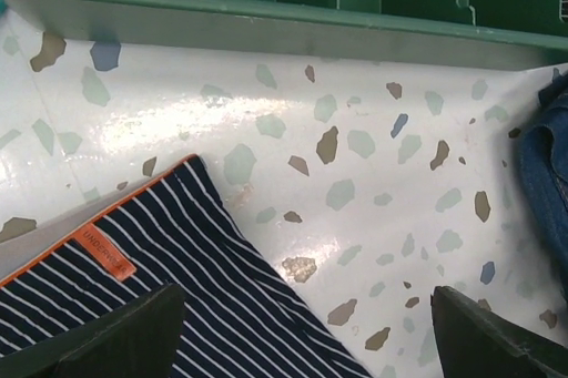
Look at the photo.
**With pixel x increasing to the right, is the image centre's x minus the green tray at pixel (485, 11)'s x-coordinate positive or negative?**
negative

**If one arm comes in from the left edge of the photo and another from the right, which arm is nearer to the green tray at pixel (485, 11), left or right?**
right

